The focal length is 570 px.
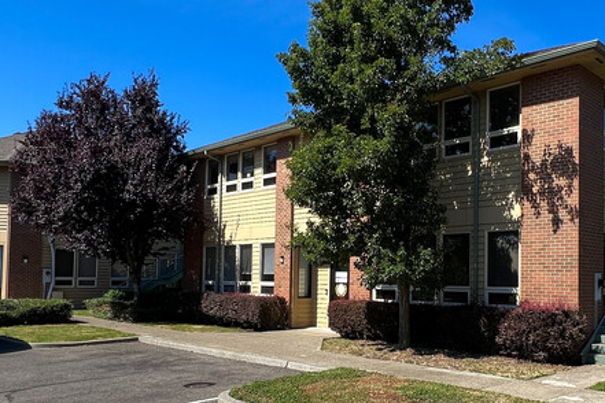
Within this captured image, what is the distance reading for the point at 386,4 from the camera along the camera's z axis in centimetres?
1233

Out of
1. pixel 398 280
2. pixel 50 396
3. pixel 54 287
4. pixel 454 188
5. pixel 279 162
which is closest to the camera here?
pixel 50 396

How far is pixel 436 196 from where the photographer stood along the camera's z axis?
12824mm

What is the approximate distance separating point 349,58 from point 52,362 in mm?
8976

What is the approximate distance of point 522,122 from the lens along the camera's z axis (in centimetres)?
1287

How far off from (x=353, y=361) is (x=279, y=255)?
7.75m

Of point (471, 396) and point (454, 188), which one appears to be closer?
point (471, 396)

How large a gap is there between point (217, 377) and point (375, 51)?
7.32 meters

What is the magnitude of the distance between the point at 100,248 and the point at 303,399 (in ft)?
49.1

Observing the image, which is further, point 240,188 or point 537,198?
point 240,188

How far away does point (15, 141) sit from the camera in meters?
30.5

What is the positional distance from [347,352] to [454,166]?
541cm

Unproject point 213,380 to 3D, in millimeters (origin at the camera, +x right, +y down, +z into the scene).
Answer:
(-1566, 3241, 10302)

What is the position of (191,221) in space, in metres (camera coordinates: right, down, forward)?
(-4.12, 0.84, 22.72)

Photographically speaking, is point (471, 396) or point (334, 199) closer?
point (471, 396)

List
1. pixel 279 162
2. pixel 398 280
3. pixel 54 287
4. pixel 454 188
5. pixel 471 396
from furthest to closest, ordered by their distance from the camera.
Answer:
1. pixel 54 287
2. pixel 279 162
3. pixel 454 188
4. pixel 398 280
5. pixel 471 396

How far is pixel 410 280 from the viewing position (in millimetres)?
11737

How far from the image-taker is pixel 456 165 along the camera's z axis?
14202 mm

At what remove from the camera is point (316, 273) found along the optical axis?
19.4 meters

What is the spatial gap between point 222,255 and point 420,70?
12.5 m

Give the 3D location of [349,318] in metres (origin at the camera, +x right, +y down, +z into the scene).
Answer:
(1.30, 3.18, 15.11)

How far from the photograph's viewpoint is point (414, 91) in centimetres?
1195

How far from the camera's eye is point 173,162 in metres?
22.2
